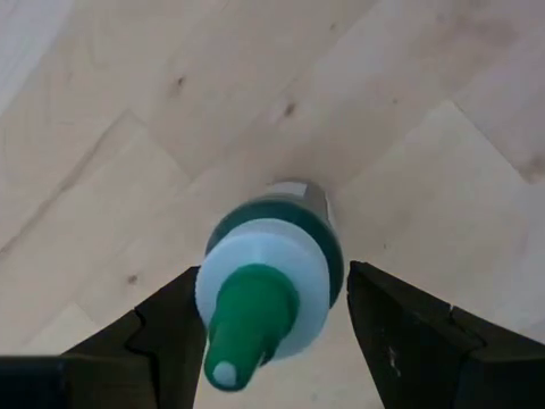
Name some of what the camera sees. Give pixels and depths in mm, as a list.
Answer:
- small green food coloring bottle (271, 273): 80 mm

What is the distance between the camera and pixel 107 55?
0.554 feet

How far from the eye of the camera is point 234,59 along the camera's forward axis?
0.162 meters

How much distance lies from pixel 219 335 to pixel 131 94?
0.142 m

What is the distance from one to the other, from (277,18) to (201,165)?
0.072 m

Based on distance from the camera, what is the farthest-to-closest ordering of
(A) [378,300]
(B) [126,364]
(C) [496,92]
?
1. (C) [496,92]
2. (A) [378,300]
3. (B) [126,364]

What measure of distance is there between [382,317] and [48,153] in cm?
17.8

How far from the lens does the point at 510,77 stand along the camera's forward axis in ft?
0.495

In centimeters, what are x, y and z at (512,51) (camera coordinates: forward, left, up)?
(14.9, -9.2, 5.9)

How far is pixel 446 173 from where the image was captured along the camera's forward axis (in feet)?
0.523

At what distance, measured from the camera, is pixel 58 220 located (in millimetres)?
186

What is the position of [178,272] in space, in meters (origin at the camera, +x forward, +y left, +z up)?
(0.182, 0.048, -0.034)

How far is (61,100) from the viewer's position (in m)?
0.175

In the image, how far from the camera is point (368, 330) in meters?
0.092

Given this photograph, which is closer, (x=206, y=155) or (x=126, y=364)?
(x=126, y=364)

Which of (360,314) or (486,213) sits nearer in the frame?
(360,314)

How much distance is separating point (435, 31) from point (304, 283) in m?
0.125

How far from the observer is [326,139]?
163mm
